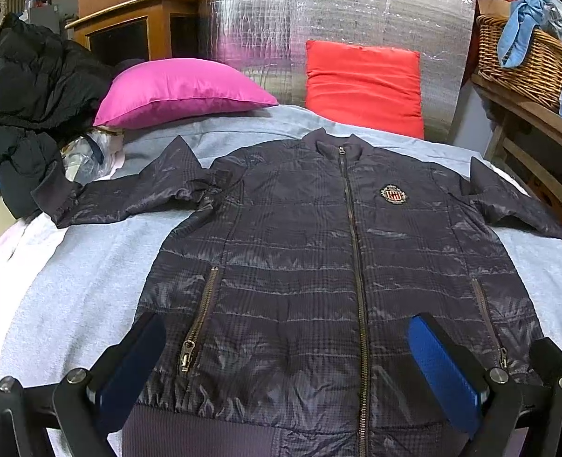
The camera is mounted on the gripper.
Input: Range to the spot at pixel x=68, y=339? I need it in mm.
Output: 254
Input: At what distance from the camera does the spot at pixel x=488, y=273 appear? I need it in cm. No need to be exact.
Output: 32
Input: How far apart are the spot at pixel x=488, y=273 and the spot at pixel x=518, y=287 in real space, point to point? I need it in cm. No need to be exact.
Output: 6
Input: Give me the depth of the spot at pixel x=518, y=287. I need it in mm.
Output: 292
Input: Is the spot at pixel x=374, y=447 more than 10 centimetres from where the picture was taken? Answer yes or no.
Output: yes
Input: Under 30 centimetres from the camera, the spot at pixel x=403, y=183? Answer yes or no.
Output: no
